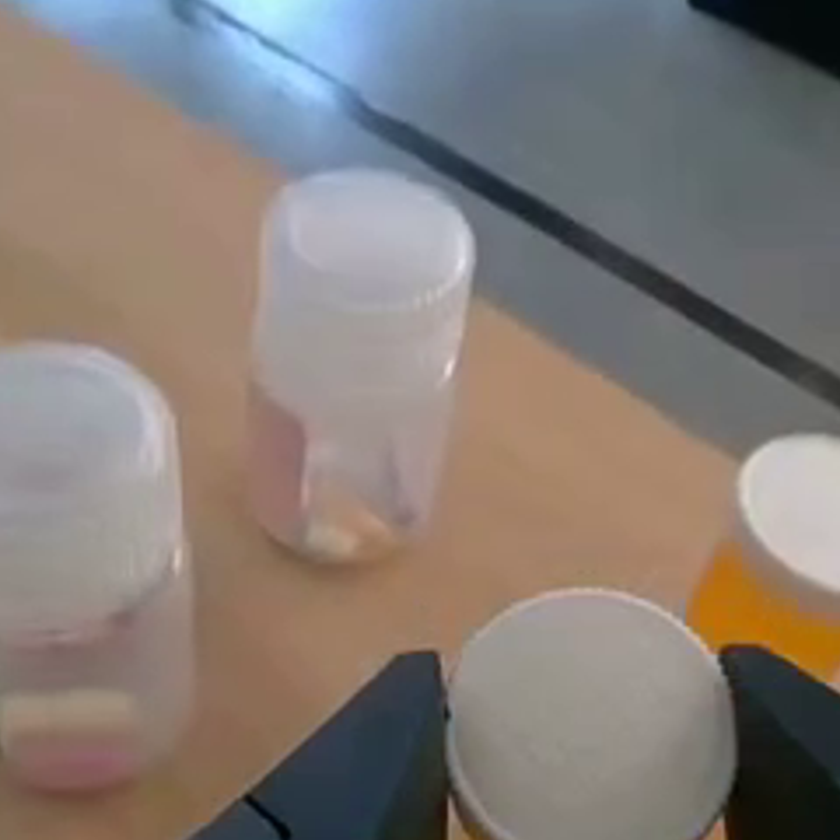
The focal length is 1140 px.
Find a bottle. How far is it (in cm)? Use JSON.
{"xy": [365, 236], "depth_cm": 16.7}
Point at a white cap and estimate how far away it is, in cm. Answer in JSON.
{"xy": [589, 712], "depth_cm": 9.6}
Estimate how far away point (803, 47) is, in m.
2.525
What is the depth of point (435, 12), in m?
2.368
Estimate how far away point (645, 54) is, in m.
2.396
